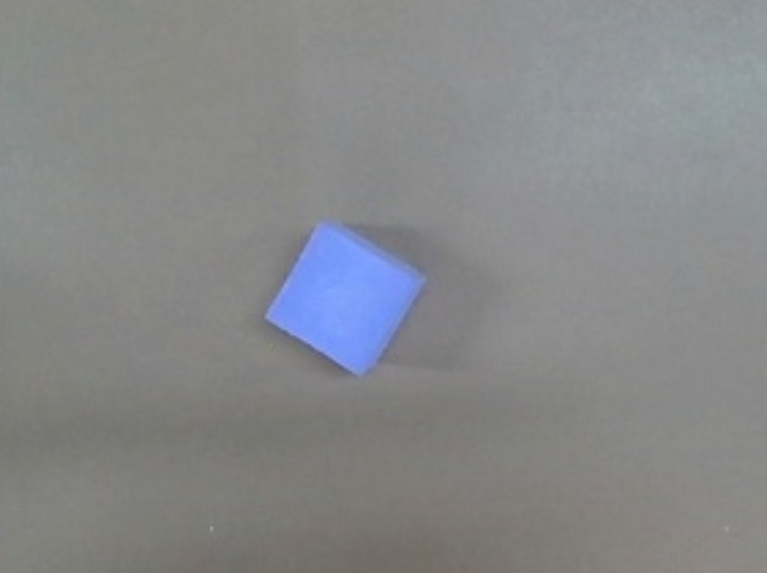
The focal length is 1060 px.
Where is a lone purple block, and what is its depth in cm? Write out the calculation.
Location: (342, 296)
Edge pixels: (313, 351), (378, 244)
Span in pixels = √((378 - 313)² + (351 - 244)²) = 125 px
Real span ≈ 6.7 cm
Distance from the camera = focal length · real span / span in pixels = 1060 · 6.7 / 125 = 56.8 cm
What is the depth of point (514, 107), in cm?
59.5
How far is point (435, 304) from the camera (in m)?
0.616
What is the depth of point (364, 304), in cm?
55.7
